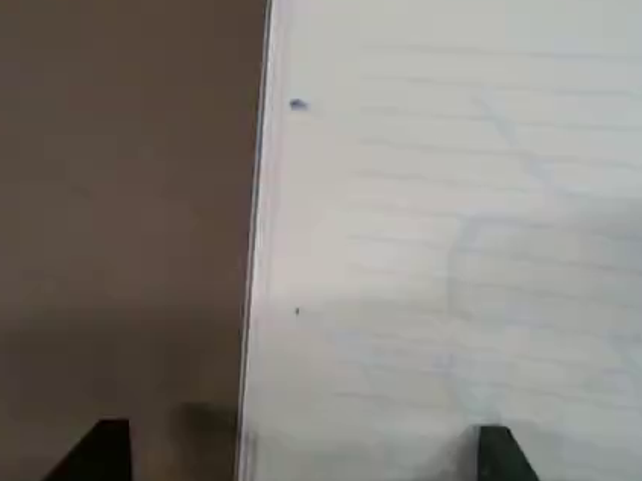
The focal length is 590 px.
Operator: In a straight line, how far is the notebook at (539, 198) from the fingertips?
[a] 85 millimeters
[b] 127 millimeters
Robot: a
